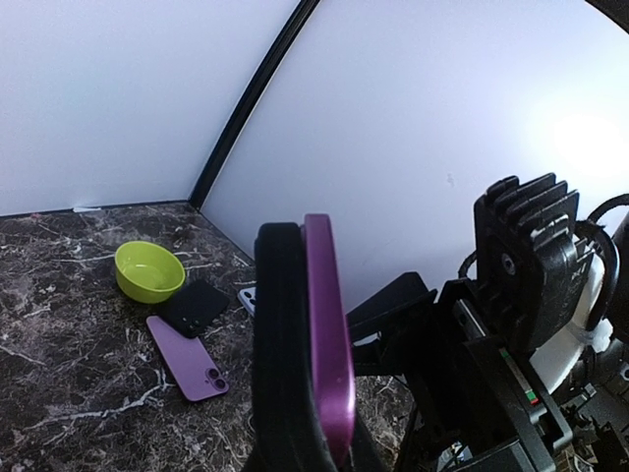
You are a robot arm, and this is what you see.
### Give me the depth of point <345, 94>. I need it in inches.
About 27.9 inches

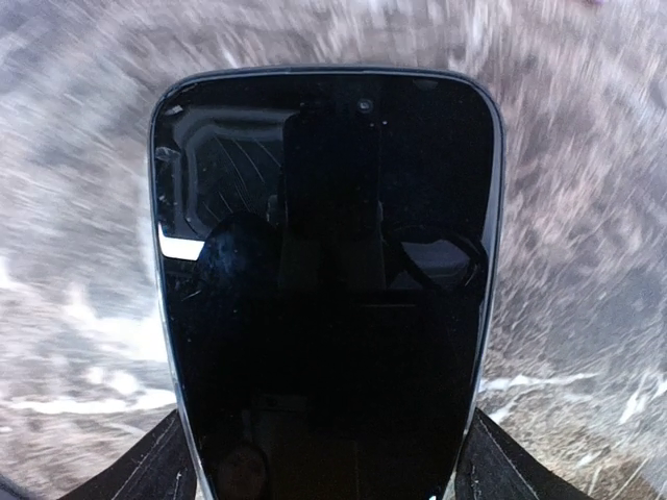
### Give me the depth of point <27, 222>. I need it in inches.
About 4.3 inches

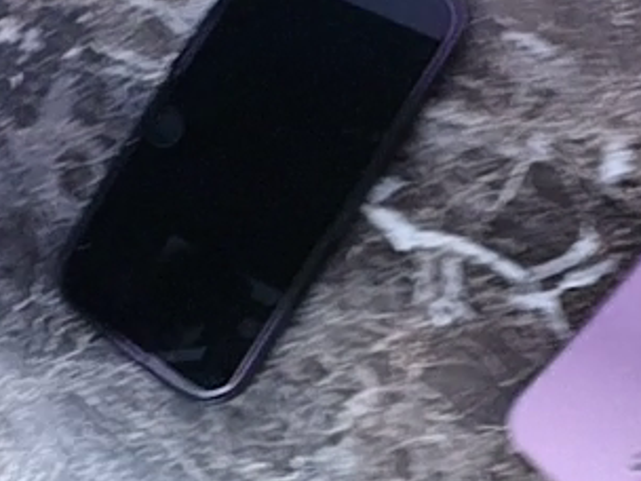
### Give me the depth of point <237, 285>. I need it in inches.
About 8.4 inches

